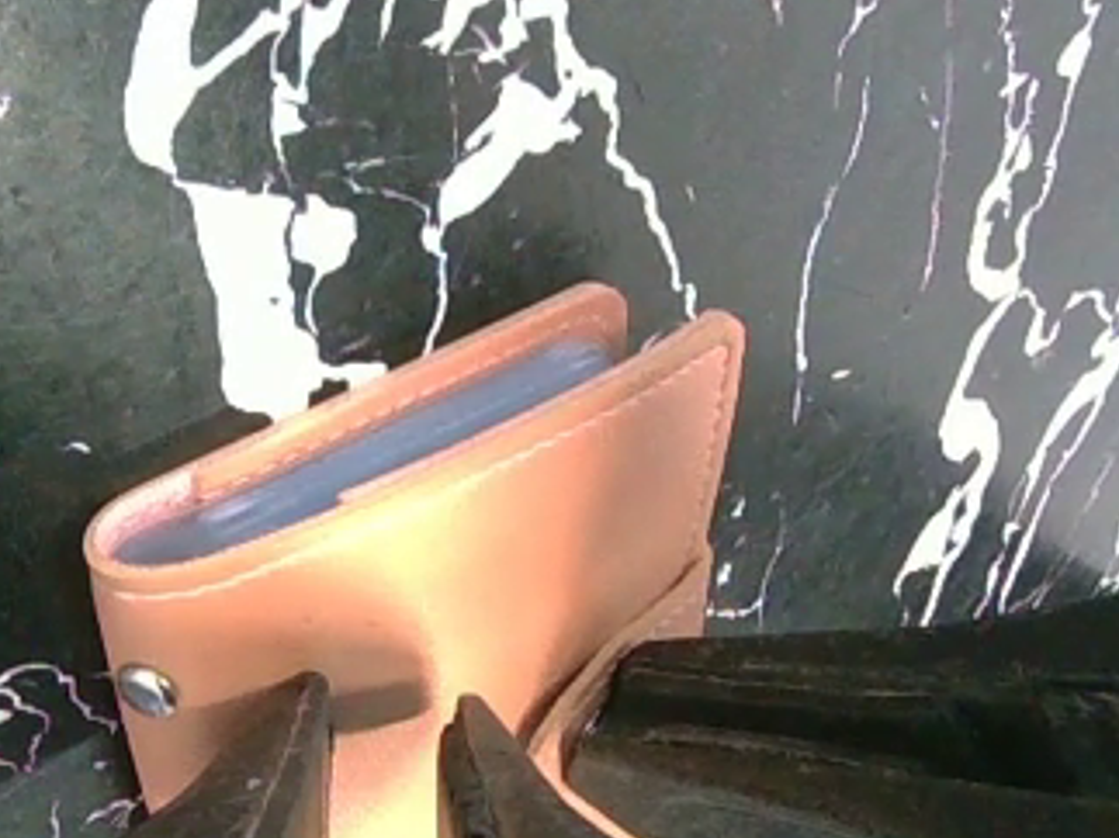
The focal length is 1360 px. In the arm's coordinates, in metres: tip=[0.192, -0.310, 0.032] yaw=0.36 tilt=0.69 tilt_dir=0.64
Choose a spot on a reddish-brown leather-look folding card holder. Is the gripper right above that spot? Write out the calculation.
Reddish-brown leather-look folding card holder: pixel (531, 548)
Where the gripper would land: (374, 708)
Gap right in the image ≈ 0.022 m
Gap up in the image ≈ 0.012 m
Image right, in the arm's axes = (cos(yaw), sin(yaw)) = (cos(0.36), sin(0.36)) = (0.936, 0.352)
Image up, in the arm's axes = (-sin(yaw), cos(yaw)) = (-0.352, 0.936)
Move = gap right × image right + gap up × image up = 0.022 × (0.936, 0.352) + 0.012 × (-0.352, 0.936) = (0.016, 0.019) m
Goal = tip + move = (0.192, -0.310) + (0.016, 0.019) = (0.208, -0.291) m
Distance to move = √(0.016² + 0.019²) = 0.025 m
Lined up (within 0.02 m)? 0.025 ≥ 0.02, so no
